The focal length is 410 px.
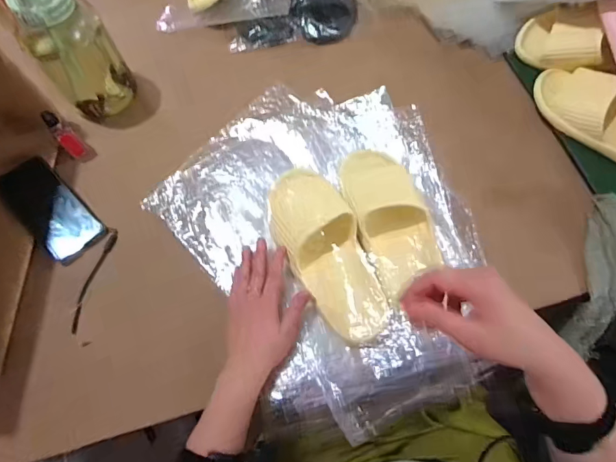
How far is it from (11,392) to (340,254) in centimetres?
45.3

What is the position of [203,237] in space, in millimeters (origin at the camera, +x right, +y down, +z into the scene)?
(-151, 9, 612)

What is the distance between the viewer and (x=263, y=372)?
0.505 meters

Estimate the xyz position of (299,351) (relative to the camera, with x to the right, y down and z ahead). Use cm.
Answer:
(-1.1, 15.6, 54.2)

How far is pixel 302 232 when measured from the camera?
0.546 meters

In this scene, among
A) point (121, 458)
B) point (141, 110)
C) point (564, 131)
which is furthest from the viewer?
point (121, 458)

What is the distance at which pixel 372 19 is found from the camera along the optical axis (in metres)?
0.749

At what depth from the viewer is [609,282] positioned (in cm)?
57.1

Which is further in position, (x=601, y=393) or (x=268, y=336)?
(x=268, y=336)

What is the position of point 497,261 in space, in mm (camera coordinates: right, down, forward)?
(290, 47, 623)

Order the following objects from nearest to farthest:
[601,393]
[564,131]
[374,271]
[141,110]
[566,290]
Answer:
[601,393] < [374,271] < [566,290] < [564,131] < [141,110]

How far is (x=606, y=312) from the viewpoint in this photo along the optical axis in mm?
582

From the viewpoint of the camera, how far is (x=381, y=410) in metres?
0.519

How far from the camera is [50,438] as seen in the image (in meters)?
0.542

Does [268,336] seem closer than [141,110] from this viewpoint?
Yes

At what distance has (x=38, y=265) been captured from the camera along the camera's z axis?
0.601 metres

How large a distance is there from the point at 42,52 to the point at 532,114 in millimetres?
739

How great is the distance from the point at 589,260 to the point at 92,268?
713mm

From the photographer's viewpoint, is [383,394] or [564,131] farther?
[564,131]

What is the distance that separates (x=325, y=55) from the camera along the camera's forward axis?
2.448 feet

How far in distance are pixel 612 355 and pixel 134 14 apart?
1240 mm

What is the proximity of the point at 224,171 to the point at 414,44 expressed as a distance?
397mm

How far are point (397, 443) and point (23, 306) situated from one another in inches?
22.07
